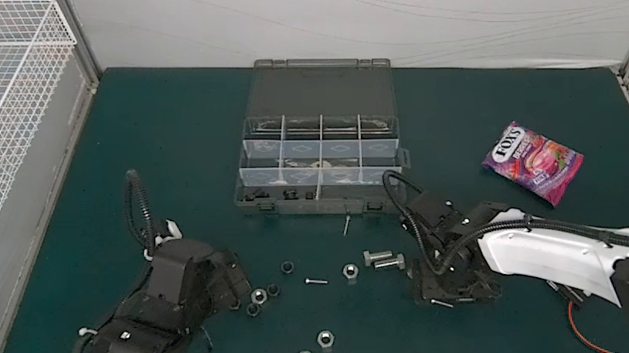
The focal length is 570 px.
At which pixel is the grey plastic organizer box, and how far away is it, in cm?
(317, 136), 107.2 cm
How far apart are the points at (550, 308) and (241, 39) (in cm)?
78.5
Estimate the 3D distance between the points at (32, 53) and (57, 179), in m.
0.494
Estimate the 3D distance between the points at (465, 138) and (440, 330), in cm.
36.8
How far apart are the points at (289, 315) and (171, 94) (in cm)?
57.6
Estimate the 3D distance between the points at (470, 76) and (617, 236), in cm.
70.7
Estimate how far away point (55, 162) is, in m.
1.134
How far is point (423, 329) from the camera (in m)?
0.897
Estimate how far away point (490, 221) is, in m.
0.670
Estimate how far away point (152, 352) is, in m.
0.565
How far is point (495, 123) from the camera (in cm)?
113.4
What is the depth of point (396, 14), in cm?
116.6
